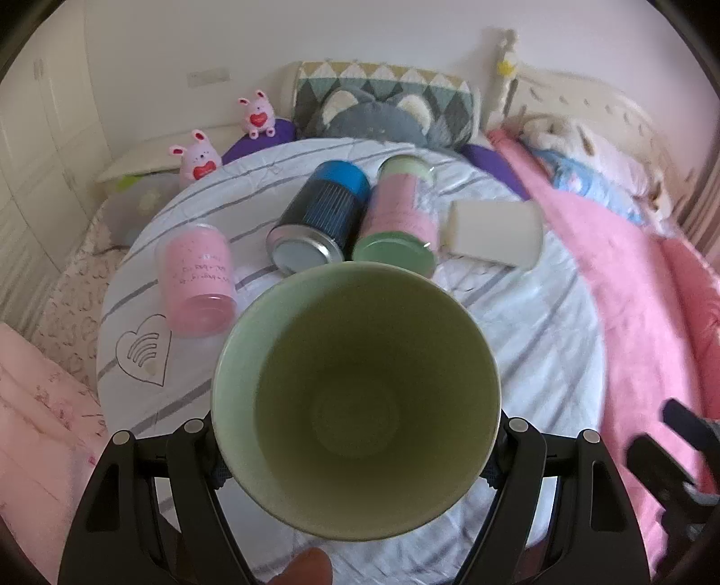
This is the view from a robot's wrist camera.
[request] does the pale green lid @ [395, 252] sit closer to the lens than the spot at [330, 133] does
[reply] yes
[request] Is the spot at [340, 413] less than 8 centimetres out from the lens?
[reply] no
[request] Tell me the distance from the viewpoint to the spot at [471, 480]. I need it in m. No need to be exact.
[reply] 0.06 metres
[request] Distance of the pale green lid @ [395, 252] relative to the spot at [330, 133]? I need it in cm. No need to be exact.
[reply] 78 centimetres
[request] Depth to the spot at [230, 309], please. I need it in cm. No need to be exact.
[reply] 19 centimetres
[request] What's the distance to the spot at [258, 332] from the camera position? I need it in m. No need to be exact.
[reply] 0.08 metres
